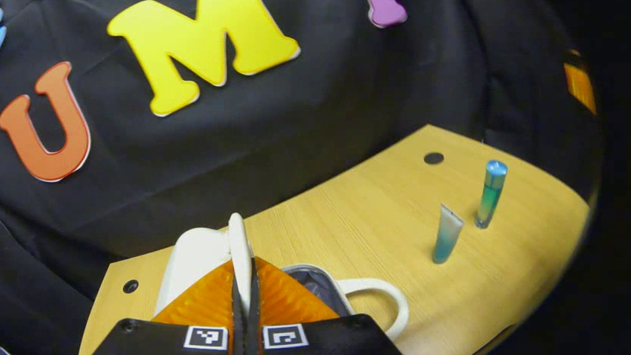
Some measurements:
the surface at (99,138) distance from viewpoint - 35.5cm
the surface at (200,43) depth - 36.5cm
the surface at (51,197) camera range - 33.8cm
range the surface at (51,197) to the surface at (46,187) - 3.4cm
